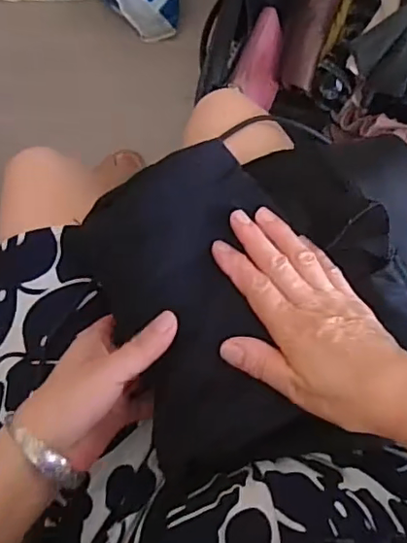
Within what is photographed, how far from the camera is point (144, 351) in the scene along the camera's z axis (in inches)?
14.70

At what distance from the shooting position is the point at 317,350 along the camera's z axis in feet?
1.142

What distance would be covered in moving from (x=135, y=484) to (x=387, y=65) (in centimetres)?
69.9

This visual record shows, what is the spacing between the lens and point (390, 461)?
1.236 feet

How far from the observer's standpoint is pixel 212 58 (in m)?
0.834

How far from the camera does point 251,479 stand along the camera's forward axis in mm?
371

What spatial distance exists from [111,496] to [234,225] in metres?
0.214

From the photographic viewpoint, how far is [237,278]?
385 millimetres

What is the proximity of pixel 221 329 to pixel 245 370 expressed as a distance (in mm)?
31

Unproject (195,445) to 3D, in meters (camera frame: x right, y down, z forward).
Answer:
(-0.004, 0.112, 0.370)

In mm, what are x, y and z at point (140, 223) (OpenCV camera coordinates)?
(-45, -36, 410)

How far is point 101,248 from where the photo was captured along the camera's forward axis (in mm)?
443

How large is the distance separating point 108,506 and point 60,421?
104 mm

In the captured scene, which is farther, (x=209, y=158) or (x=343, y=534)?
(x=209, y=158)

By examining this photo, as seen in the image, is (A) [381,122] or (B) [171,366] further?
(A) [381,122]

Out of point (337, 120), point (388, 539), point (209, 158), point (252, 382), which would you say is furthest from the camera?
point (337, 120)

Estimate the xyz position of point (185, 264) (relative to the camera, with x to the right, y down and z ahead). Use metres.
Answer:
(-0.012, -0.006, 0.395)

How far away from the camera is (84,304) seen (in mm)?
465

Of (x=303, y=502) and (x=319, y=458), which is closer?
(x=303, y=502)

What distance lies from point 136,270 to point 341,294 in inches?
5.83

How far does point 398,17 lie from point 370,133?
176mm

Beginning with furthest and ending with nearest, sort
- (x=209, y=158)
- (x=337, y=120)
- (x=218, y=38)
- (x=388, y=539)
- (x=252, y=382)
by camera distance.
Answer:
(x=337, y=120)
(x=218, y=38)
(x=209, y=158)
(x=252, y=382)
(x=388, y=539)

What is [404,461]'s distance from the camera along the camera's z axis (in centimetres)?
37.4
